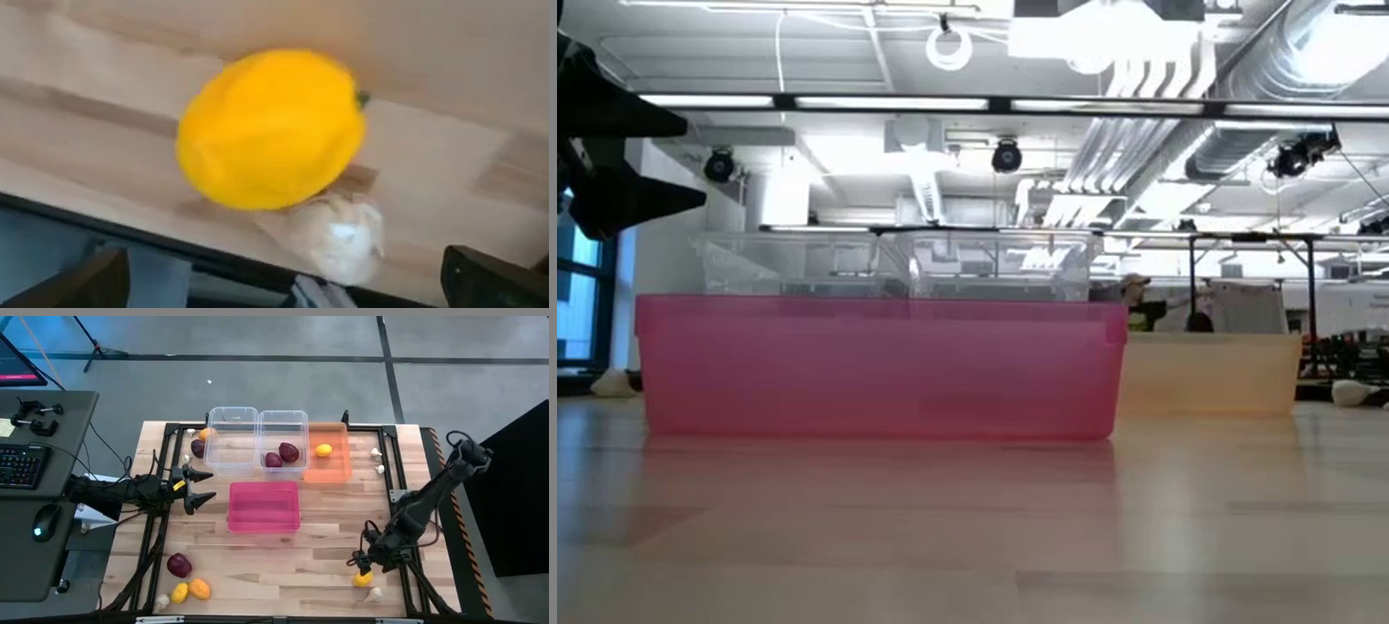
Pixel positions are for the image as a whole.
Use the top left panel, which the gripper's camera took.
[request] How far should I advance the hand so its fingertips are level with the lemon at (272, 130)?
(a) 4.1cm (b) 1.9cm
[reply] a
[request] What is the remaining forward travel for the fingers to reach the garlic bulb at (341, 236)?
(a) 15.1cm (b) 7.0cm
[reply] b
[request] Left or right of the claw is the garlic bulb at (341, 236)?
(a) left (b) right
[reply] b
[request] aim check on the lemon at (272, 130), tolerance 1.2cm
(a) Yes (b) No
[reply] b
